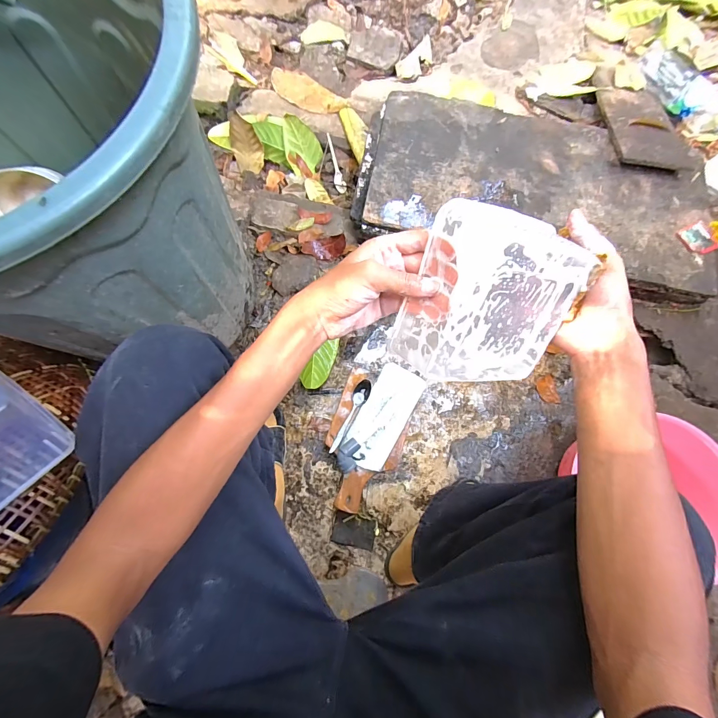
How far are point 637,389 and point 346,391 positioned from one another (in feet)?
1.81

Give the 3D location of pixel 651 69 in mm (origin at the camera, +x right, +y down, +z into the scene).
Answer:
(888, -879, 1029)

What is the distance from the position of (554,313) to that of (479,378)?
93mm

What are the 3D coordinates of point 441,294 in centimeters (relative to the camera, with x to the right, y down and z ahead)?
(6.9, -5.4, 28.3)

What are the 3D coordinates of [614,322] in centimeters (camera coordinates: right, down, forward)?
(22.7, -3.2, 30.1)

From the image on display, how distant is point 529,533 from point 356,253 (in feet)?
1.07

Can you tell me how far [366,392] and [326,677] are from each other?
486 mm

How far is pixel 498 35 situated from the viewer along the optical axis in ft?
3.75

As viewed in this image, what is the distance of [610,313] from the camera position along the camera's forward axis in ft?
0.99

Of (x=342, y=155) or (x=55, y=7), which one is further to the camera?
(x=342, y=155)

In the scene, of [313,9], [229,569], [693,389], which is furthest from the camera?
[313,9]

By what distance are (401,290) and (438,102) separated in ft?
3.15

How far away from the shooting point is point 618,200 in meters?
0.89

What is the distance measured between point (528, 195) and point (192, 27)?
84.0 centimetres

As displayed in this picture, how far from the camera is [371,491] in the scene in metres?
0.73

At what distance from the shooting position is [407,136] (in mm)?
913

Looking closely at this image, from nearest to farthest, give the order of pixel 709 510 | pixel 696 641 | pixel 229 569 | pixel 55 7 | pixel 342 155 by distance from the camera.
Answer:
pixel 696 641, pixel 229 569, pixel 55 7, pixel 709 510, pixel 342 155

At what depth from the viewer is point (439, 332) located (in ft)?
0.93

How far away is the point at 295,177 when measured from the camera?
39.33 inches

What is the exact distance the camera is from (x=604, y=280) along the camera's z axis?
11.95 inches

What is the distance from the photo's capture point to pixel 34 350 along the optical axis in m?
0.54

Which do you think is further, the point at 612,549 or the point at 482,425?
the point at 482,425

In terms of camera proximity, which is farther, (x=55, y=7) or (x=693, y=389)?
(x=693, y=389)
